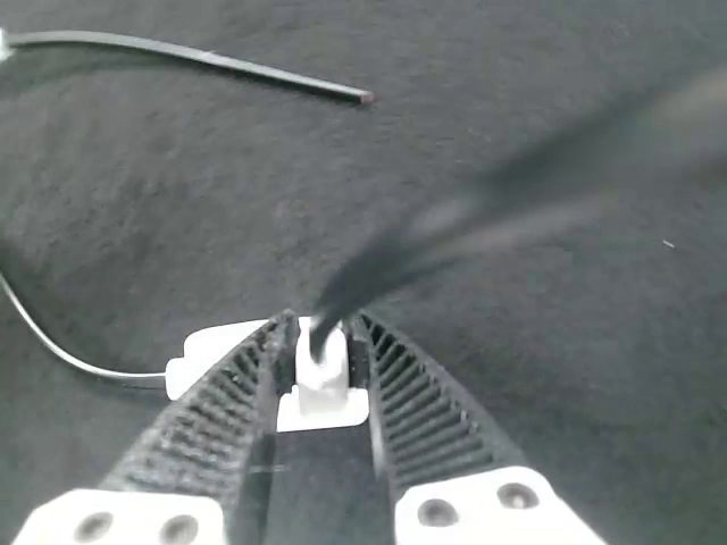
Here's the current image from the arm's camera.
From the camera's viewpoint, the farther of pixel <442, 500> and the small white plug at pixel <322, 375> is the small white plug at pixel <322, 375>.
From the viewpoint of this photo, pixel <198, 74> is 17 cm away.
Pixel <297, 156> lies at roughly 17 cm from the camera.
The estimated depth of pixel <55, 105> from the camera is 17 cm.
Looking through the camera, pixel <304, 66> is about 17 cm away.
